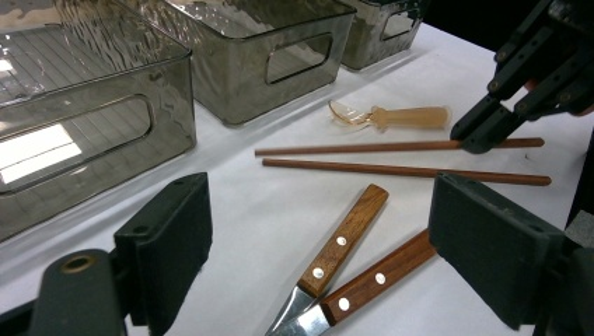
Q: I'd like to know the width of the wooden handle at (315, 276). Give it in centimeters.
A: About 1.4 cm.
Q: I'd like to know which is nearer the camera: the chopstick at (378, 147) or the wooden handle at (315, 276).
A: The wooden handle.
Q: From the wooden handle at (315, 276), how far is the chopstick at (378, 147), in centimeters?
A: About 14.2 cm.
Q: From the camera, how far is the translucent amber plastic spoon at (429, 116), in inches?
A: About 11.6 in.
